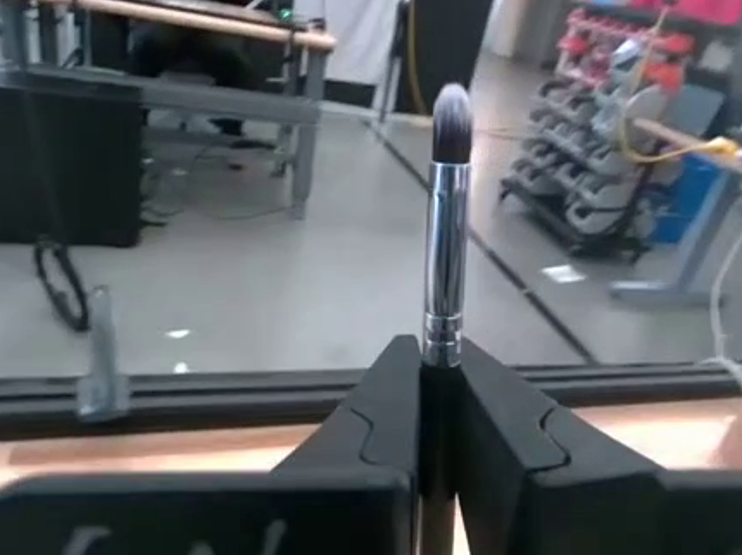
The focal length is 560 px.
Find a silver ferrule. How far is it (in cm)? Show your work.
Location: (449, 193)
Opposite edges: (443, 366), (450, 165)
Apparent size = √((450 - 443)² + (366 - 165)²) = 201 px
Actual size ≈ 3.3 cm
Depth = focal length × actual size / apparent size = 560 × 3.3 / 201 = 9.2 cm
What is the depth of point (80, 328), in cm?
174.4
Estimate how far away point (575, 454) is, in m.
0.063
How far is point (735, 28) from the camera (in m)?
2.542
